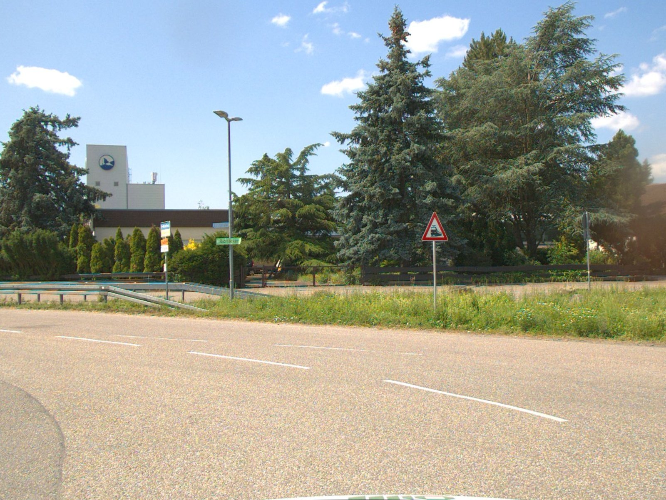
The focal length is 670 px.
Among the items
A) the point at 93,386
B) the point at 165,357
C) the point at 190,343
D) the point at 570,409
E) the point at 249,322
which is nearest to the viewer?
the point at 570,409

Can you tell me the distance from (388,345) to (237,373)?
4253 millimetres

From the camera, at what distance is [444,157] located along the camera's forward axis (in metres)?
42.9

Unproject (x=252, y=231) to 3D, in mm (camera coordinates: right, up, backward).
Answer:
(-6865, 1477, -58120)

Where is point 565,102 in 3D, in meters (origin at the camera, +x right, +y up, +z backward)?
(15.30, 9.25, -43.56)

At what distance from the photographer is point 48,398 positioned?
7.82m

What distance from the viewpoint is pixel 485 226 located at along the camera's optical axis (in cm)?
4123

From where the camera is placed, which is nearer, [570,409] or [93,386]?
[570,409]

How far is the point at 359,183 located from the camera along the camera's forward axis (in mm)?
36256

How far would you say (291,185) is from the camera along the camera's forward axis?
58.5 m

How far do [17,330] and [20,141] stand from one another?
2566 cm

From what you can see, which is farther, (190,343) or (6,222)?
(6,222)

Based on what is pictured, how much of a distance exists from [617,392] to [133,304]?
696 inches

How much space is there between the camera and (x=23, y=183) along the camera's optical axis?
39097 mm

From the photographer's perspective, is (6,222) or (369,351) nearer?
(369,351)

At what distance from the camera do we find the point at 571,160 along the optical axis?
4381cm

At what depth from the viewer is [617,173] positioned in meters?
41.9

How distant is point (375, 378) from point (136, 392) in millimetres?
3033

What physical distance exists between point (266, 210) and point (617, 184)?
2768cm

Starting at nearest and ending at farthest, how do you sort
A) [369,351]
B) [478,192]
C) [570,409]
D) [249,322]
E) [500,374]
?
[570,409], [500,374], [369,351], [249,322], [478,192]

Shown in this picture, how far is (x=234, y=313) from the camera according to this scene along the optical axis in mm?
19951

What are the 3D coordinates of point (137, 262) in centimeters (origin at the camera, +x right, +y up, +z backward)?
(-1026, -62, -3580)

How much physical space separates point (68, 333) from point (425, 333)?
27.1 ft
